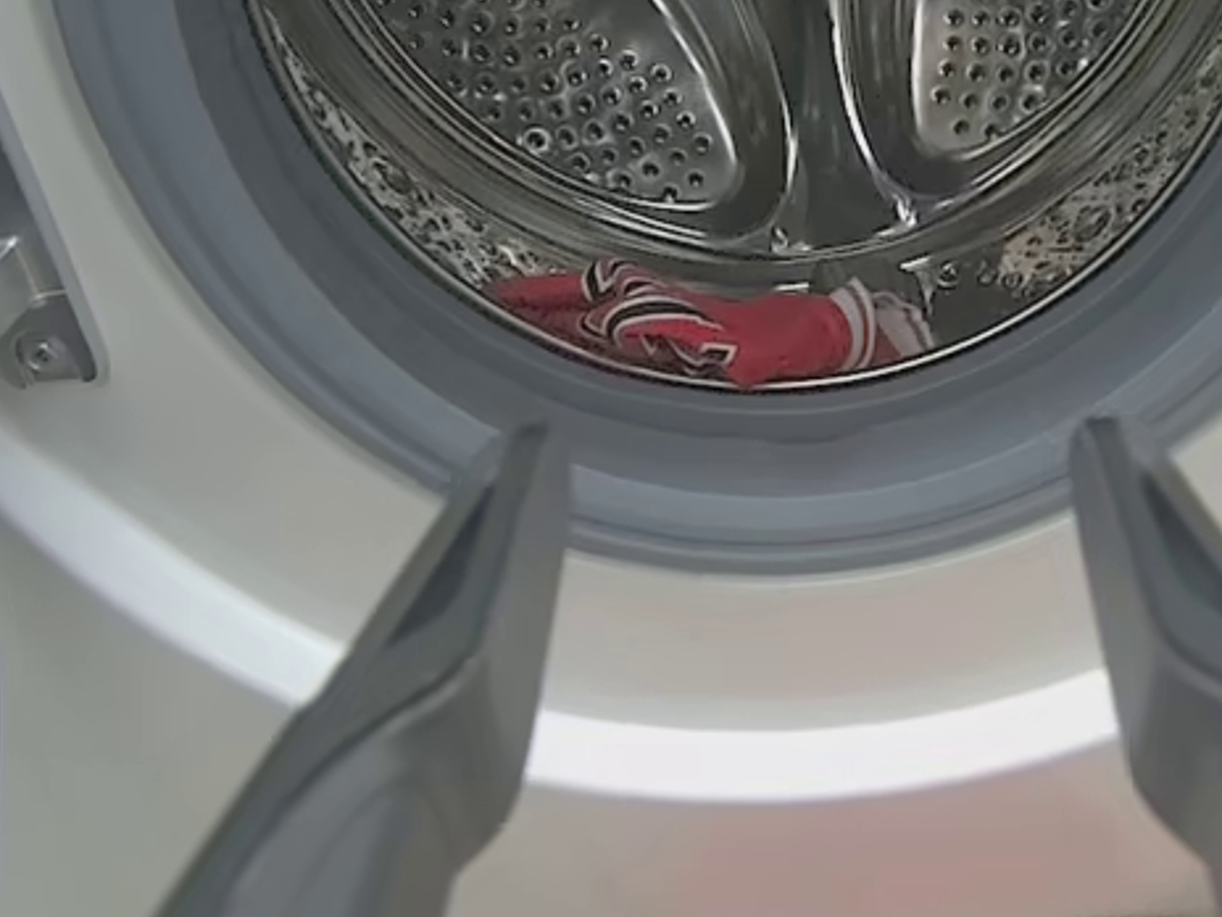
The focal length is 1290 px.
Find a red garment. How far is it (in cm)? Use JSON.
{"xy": [625, 314], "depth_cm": 37.1}
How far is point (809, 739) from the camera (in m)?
0.396
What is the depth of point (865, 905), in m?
0.432
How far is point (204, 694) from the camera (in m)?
0.376
